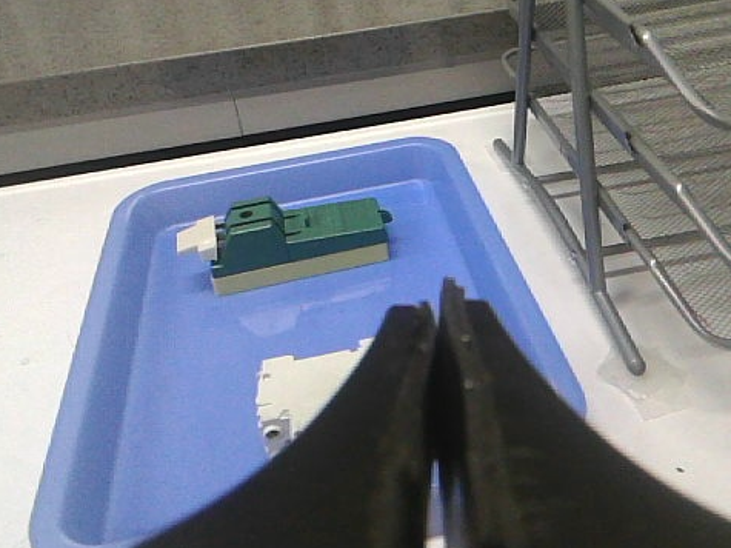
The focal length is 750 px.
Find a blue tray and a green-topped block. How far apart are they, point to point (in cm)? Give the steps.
Blue tray: pixel (156, 434), depth ≈ 41.3 cm
Green-topped block: pixel (267, 243), depth ≈ 50.0 cm
Offset across the image ≈ 10.4 cm
Depth offset = 50.0 - 41.3 = 8.7 cm
Straight-line distance = √(offset across the image² + depth offset²) = √(10.4² + 8.7²) = 13.6 cm
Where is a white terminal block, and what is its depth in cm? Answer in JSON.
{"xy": [297, 388], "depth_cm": 38.4}
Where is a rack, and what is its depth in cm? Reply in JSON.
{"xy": [687, 8], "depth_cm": 50.3}
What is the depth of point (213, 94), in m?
0.68
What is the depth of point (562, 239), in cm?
50.4
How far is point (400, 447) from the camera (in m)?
0.08
